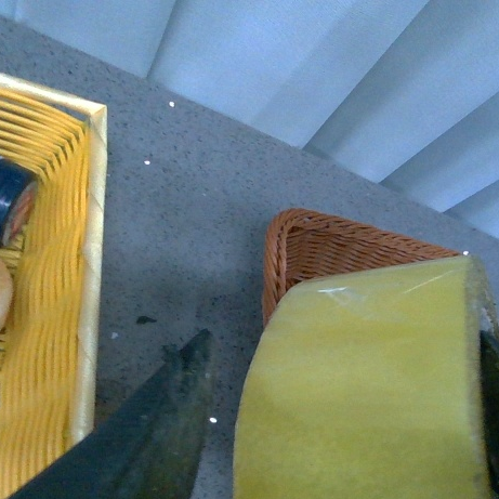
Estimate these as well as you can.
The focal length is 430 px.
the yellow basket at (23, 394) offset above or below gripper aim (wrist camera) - down 10.2 cm
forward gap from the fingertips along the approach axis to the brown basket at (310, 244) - 25.7 cm
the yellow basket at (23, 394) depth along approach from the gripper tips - 8.0 cm
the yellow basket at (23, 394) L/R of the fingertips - left
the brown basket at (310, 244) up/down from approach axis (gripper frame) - down 10.5 cm
